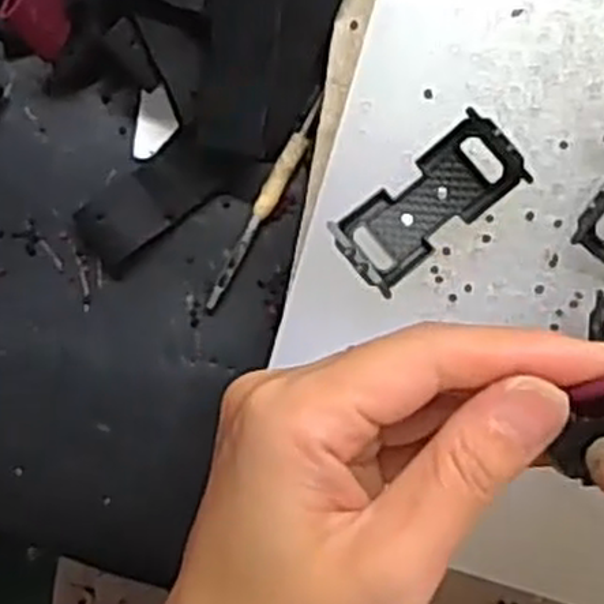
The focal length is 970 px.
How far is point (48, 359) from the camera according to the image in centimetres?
35.4

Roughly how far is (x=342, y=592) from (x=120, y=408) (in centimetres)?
16.2

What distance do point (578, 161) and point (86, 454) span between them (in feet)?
0.637

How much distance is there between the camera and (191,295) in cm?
35.6

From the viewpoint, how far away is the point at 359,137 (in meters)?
0.313

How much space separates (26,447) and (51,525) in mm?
30

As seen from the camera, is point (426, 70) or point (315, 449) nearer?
point (315, 449)

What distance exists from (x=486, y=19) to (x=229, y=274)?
0.121 metres

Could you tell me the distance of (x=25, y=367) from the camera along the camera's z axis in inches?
13.90

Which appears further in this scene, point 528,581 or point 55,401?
point 55,401

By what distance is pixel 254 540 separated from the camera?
0.213 metres

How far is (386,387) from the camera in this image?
219mm

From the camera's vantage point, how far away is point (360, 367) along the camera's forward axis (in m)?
0.219

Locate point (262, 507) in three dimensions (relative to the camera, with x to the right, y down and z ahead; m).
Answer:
(-0.009, 0.045, 0.214)

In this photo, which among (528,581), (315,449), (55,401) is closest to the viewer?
(315,449)

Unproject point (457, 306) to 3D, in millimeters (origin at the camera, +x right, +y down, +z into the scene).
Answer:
(48, 1, 309)

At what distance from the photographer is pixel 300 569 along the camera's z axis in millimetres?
211

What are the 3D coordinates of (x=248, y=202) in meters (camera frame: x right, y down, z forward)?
(-0.020, -0.036, 0.355)

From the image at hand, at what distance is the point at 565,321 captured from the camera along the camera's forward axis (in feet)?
1.014

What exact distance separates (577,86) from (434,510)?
15.8 centimetres

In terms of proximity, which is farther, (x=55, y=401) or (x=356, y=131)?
(x=55, y=401)

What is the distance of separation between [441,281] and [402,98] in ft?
0.192

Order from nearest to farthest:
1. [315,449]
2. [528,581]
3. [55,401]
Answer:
1. [315,449]
2. [528,581]
3. [55,401]
